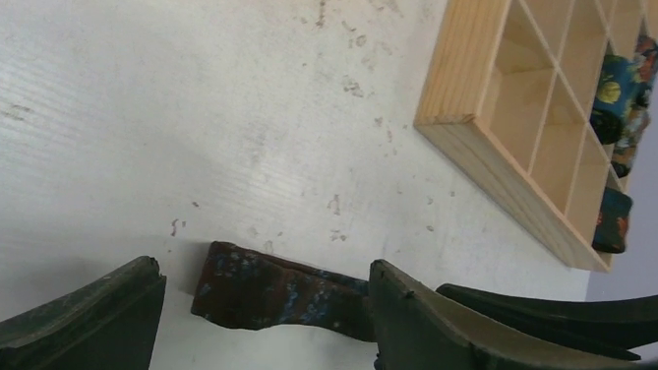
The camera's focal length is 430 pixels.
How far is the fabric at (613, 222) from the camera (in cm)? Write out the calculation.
Real size: about 7.7 cm
Edge pixels: (608, 251), (619, 192)
Apparent size = sqrt((619 - 608)^2 + (251 - 192)^2) = 60 px
Depth = focal length * real size / apparent size = 430 * 7.7 / 60 = 55.2 cm
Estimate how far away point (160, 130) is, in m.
0.202
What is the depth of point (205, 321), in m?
0.229
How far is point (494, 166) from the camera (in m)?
0.356
